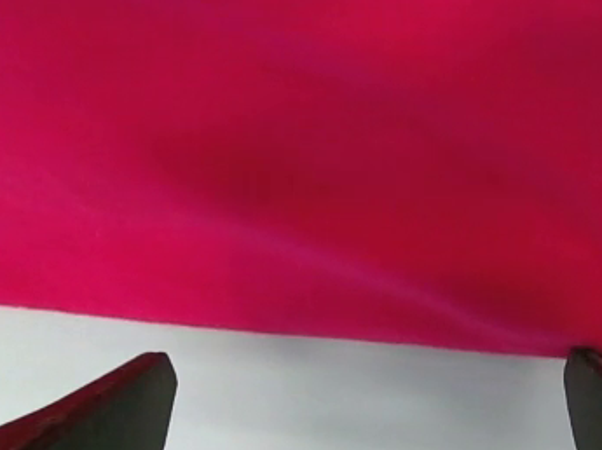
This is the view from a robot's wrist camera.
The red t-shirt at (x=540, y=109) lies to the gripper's right.
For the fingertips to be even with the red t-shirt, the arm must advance 36 millimeters.
